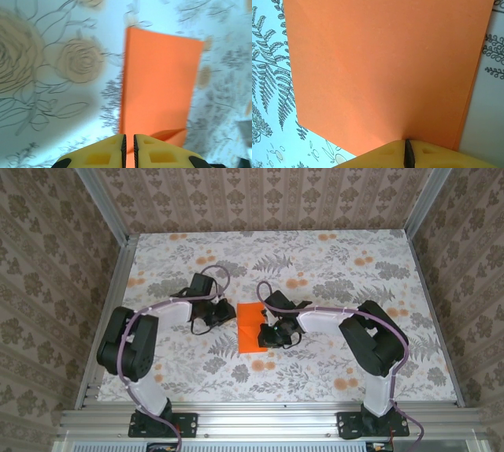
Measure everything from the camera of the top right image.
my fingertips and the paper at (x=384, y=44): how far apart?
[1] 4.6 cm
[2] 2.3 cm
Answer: [1]
